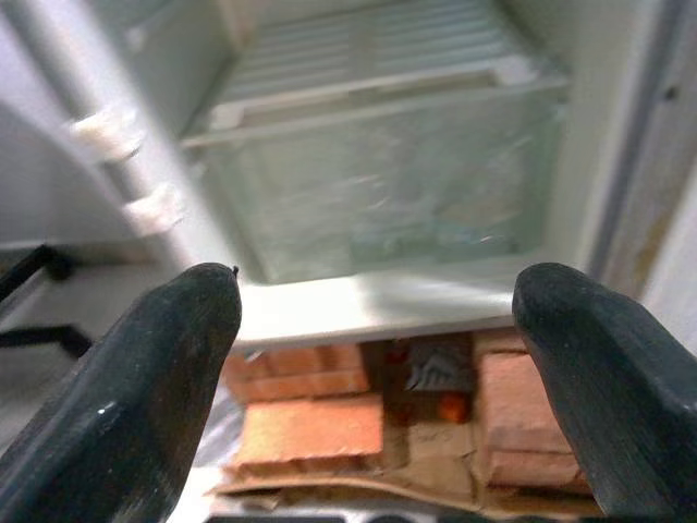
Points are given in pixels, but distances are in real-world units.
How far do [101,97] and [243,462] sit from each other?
1.665 ft

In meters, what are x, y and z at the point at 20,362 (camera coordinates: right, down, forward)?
(-0.695, 0.210, 0.910)

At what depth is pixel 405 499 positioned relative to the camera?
2.007 ft

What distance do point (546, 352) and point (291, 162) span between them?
0.410m

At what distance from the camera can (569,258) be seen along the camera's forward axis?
0.465 metres

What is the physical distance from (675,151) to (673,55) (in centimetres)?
6.2

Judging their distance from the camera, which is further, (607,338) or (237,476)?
(237,476)

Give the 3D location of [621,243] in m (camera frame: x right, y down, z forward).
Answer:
(0.231, -0.016, 0.373)

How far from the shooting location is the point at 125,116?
362mm

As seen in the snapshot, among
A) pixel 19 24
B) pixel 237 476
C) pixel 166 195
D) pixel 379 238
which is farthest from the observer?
pixel 237 476

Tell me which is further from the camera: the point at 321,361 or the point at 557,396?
the point at 321,361

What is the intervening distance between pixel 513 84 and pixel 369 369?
426 mm

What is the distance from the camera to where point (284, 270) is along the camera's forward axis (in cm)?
57.9

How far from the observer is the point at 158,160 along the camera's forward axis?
404 millimetres

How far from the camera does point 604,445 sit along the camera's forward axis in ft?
0.226

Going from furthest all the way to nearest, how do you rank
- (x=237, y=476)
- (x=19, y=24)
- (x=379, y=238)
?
(x=237, y=476) > (x=379, y=238) > (x=19, y=24)

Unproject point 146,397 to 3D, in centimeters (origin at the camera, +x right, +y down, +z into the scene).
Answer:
(-2.8, 1.9, 6.0)

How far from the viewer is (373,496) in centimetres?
62.1

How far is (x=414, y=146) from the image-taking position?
17.72 inches

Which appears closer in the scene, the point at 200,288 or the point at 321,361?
the point at 200,288

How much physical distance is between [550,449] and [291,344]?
0.323 m

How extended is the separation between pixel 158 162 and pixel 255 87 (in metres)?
0.125

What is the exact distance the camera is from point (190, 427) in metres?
0.076
